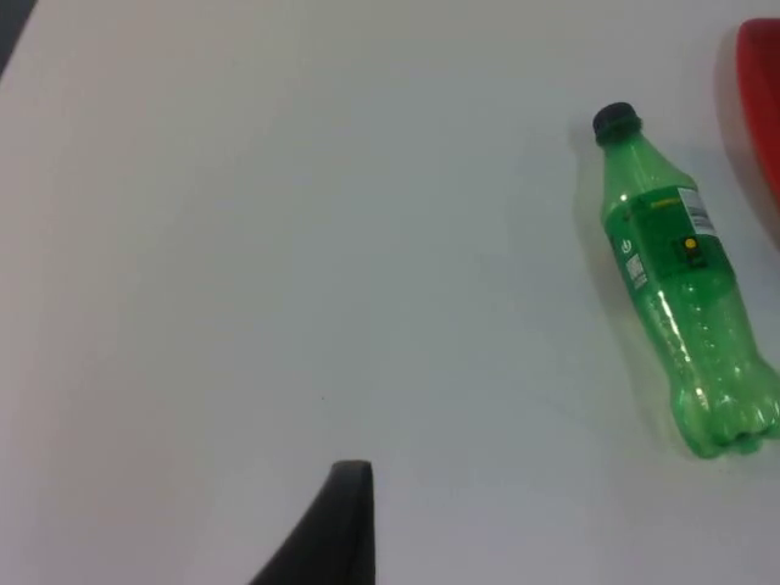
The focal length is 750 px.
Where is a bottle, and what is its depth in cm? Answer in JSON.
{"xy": [673, 262], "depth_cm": 43.2}
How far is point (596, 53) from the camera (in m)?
0.59
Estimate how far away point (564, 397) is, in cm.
44.7
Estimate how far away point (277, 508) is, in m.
0.41
